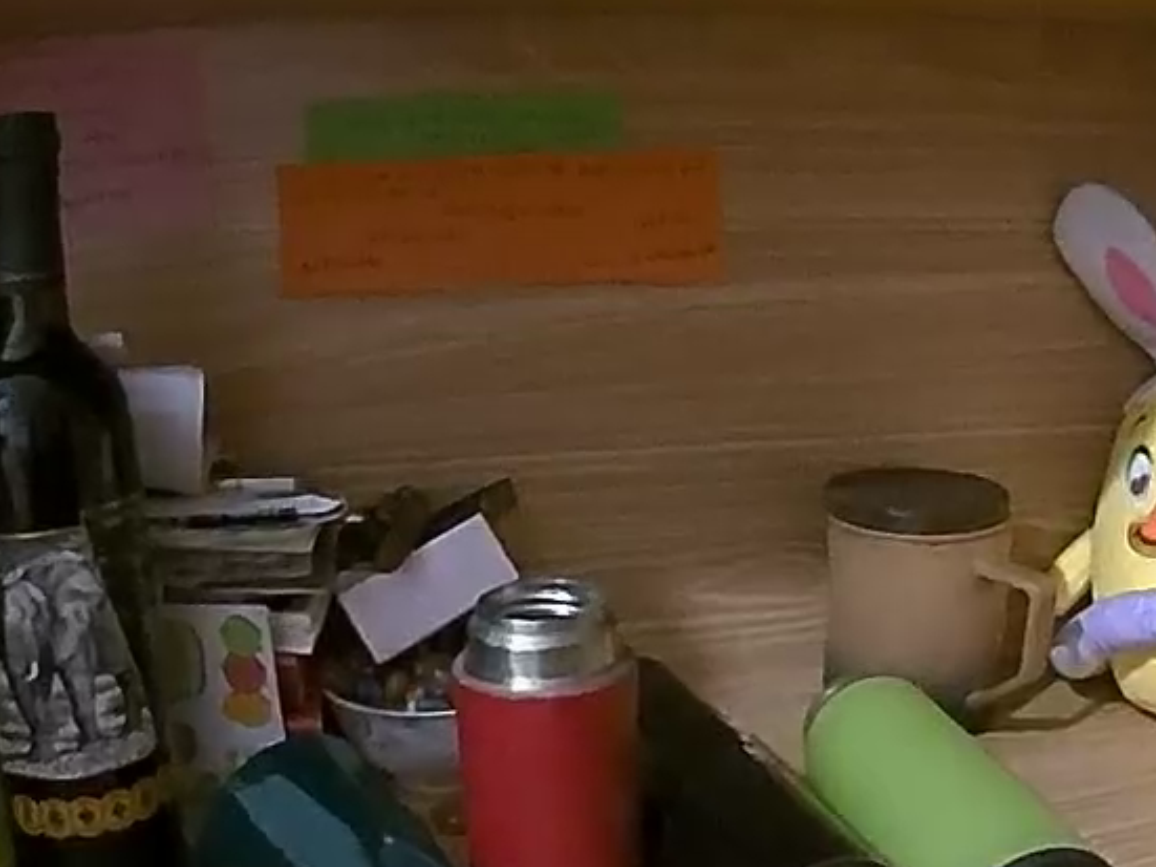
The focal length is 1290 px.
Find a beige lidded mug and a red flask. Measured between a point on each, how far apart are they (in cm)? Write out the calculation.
Beige lidded mug: pixel (922, 588), depth: about 57.5 cm
Red flask: pixel (544, 777), depth: about 40.5 cm
Difference in the image plane: about 16.5 cm
Depth difference = 57.5 - 40.5 = 17.0 cm
Total distance = sqrt(difference in the image plane^2 + depth difference^2) = sqrt(16.5^2 + 17.0^2) = 23.7 cm
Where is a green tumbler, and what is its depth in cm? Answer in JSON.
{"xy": [959, 851], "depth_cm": 39.2}
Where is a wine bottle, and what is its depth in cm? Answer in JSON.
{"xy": [51, 536], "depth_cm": 38.4}
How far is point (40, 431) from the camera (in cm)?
38.4
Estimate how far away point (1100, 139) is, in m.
0.634
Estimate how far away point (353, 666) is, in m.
0.540
